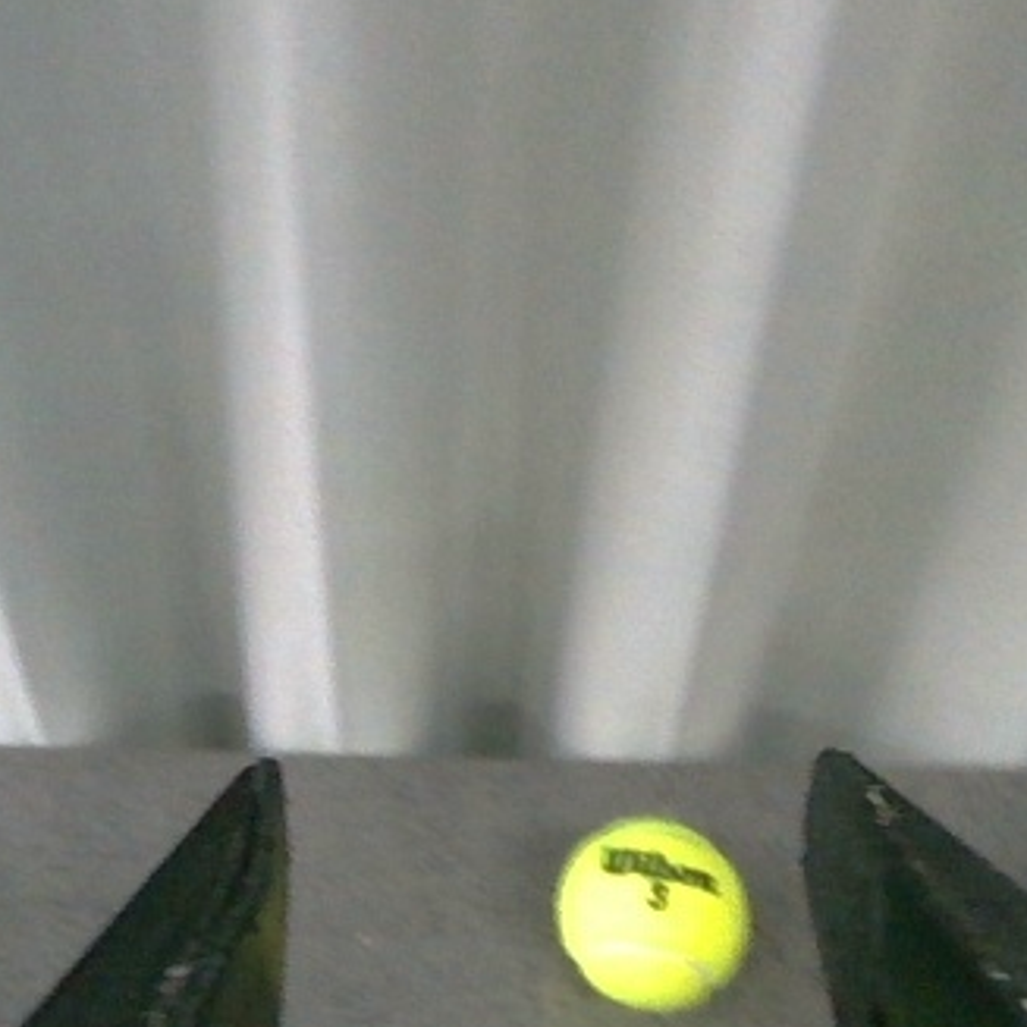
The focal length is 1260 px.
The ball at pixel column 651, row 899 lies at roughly 458 mm from the camera.
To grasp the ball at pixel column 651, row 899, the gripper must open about 72 mm.
